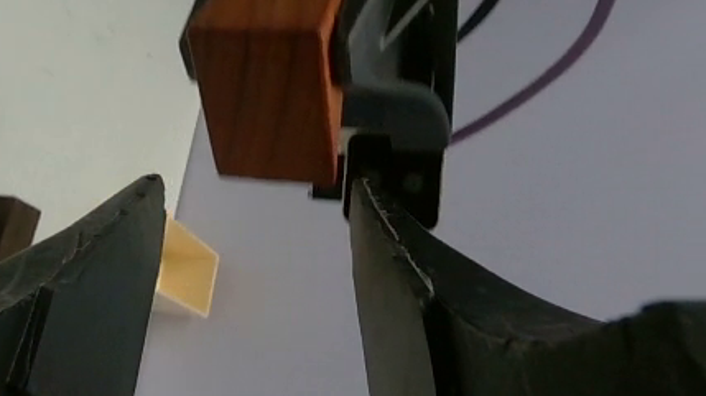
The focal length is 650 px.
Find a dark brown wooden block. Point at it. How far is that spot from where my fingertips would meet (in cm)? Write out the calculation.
Where the fingertips would meet: at (255, 192), depth: about 14.9 cm
Dark brown wooden block: at (259, 36), depth: about 13.3 cm
Forward = object depth - fingertip depth = 13.3 - 14.9 = -1.6 cm
Right of the fingertips: about 0.1 cm
Down from the fingertips: about -3.4 cm
Straight-line distance = sqrt(forward^2 + right^2 + down^2) = sqrt((-1.6)^2 + 0.1^2 + (-3.4)^2) = 3.8 cm
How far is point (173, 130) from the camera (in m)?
0.816
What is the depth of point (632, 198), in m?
0.703
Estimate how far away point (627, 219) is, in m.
0.694
